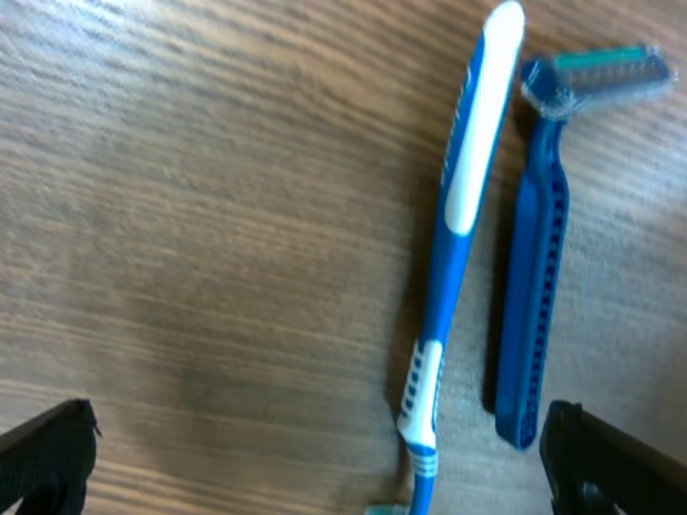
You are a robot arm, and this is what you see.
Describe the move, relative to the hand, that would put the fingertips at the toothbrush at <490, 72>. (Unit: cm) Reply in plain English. Looks like 3.6 centimeters to the right, 6.5 centimeters up and 3.2 centimeters forward.
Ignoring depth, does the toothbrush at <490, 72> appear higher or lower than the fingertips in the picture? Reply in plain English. In the picture, the toothbrush at <490, 72> appears higher than the fingertips.
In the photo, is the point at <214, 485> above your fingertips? No.
